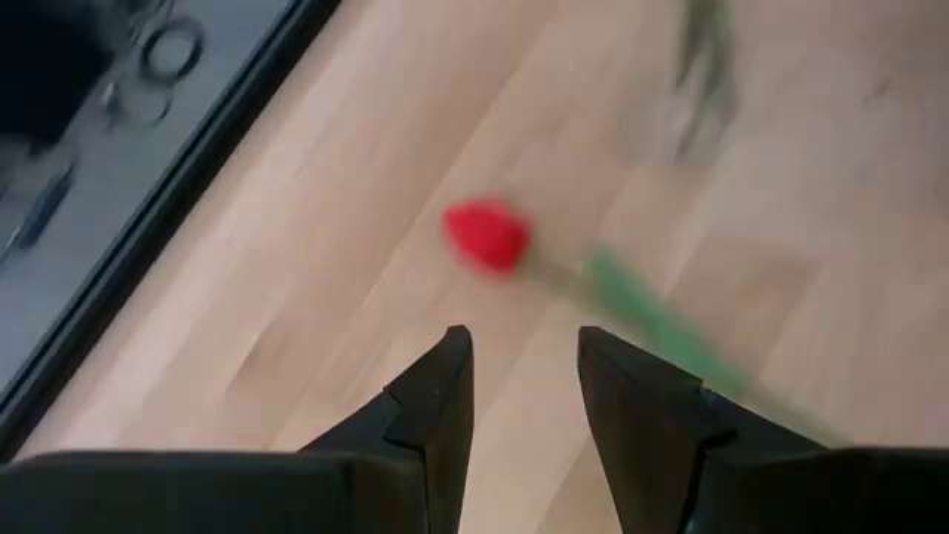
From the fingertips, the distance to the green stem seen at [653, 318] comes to 138mm.
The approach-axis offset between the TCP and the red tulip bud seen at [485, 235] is 158mm.
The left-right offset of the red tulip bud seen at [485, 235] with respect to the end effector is 7mm to the left.
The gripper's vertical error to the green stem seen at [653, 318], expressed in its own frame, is 42mm down.
